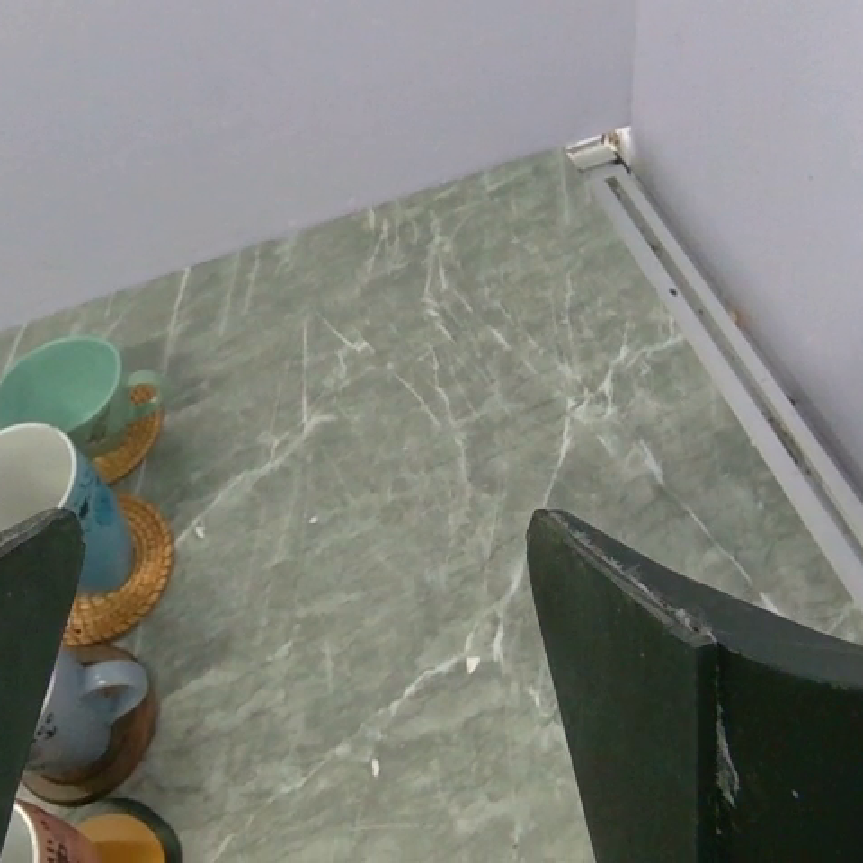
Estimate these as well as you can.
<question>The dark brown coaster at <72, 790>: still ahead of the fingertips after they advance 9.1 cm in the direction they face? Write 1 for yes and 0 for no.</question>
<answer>0</answer>
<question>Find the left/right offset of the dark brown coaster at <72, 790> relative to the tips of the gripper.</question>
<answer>left by 13.9 cm</answer>
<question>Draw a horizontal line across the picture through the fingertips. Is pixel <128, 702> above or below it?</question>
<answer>below</answer>
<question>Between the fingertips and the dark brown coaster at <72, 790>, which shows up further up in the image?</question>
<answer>the fingertips</answer>
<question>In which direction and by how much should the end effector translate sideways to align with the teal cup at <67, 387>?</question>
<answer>left by 18.3 cm</answer>
